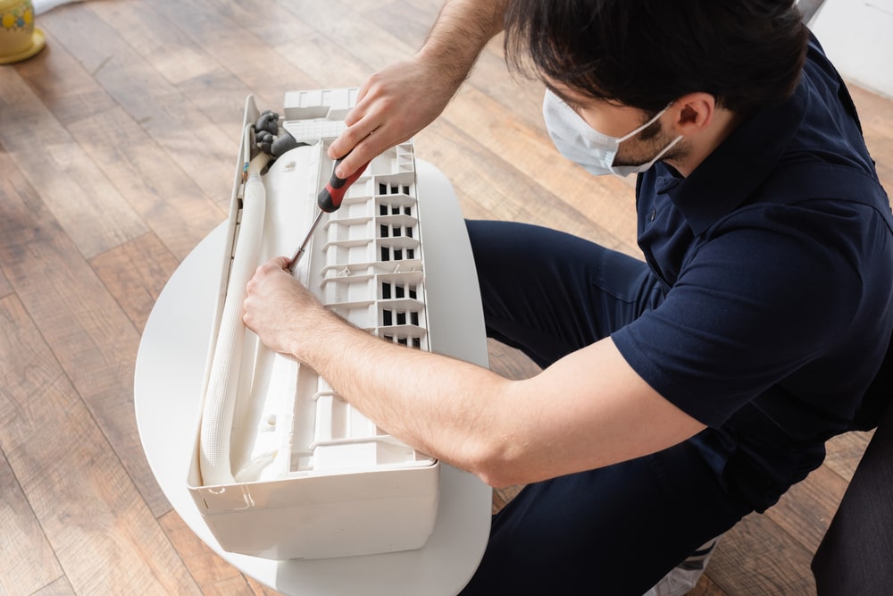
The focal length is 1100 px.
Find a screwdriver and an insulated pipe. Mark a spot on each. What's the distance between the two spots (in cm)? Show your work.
Screwdriver: pixel (328, 204), depth ≈ 145.0 cm
Insulated pipe: pixel (231, 336), depth ≈ 137.2 cm
Difference across the image ≈ 20.4 cm
Depth difference = 145.0 - 137.2 = 7.8 cm
Total distance = sqrt(difference across the image^2 + depth difference^2) = sqrt(20.4^2 + 7.8^2) = 21.8 cm
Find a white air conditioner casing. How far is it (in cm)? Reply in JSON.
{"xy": [283, 400], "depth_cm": 131.0}
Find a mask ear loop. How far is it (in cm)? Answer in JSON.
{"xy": [646, 124], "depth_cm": 125.1}
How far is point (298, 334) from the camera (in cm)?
133.8
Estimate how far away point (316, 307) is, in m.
1.37
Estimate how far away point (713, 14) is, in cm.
112.5
